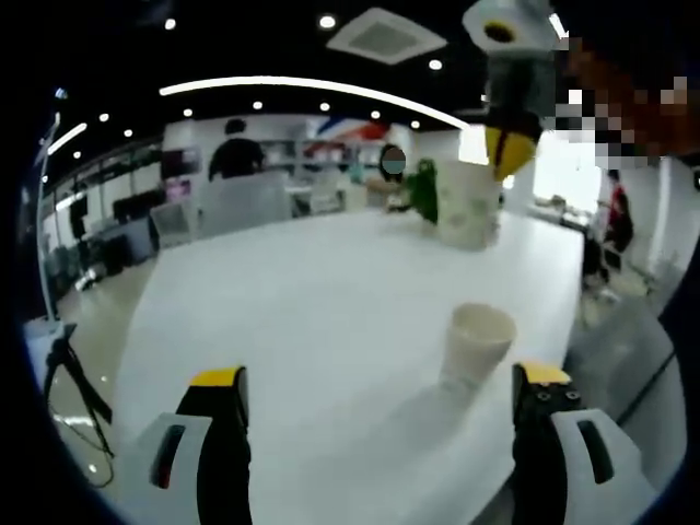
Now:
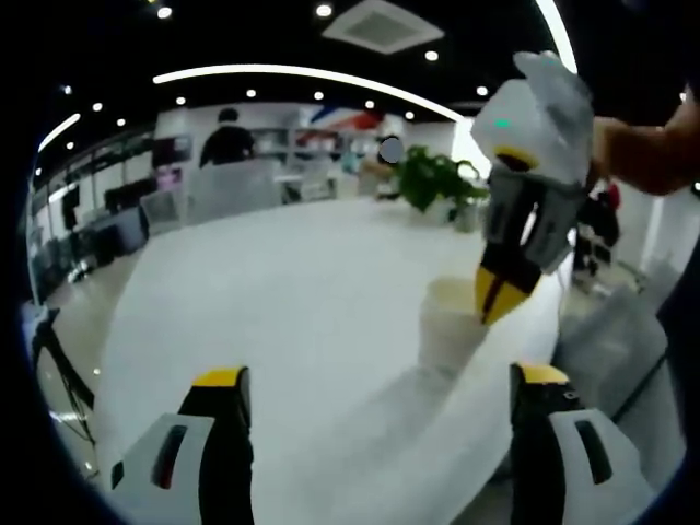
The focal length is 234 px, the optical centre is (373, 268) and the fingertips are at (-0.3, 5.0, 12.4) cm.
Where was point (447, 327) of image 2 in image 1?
[473, 341]
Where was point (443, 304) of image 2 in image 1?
[468, 322]
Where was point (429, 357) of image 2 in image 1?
[454, 369]
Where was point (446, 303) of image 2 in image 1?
[471, 321]
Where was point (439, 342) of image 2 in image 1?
[463, 356]
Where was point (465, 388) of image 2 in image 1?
[485, 402]
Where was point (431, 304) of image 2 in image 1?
[456, 321]
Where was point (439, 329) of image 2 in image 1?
[465, 342]
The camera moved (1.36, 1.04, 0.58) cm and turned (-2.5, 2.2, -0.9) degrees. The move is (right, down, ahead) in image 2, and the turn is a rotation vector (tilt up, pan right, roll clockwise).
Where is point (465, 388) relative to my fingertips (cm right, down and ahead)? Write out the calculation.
Match in image 1: (485, 402)
Lens distortion: too large to triangulate
Depth by eye: about 23.7 cm
Right of the camera: about 10.9 cm
Down from the camera: about 14.3 cm
Offset = (right, down, depth) - fingertips = (10.9, 14.3, 23.7) - (-0.3, 5.0, 12.4) = (11.2, 9.3, 11.3) cm
Between the fingers? no
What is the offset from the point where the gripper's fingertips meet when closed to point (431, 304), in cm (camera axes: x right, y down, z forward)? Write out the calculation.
Match in image 1: (456, 321)
Lens distortion: too large to triangulate
Depth by eye: about 21.7 cm
Right of the camera = (x - centre x) * depth / focal length = (431 - 373) * 21.7 / 234 = 5.4 cm
Down from the camera = (y - centre y) * depth / focal length = (304 - 268) * 21.7 / 234 = 3.3 cm
Offset = (right, down, depth) - fingertips = (5.4, 3.3, 21.7) - (-0.3, 5.0, 12.4) = (5.7, -1.7, 9.3) cm
Between the fingers? no
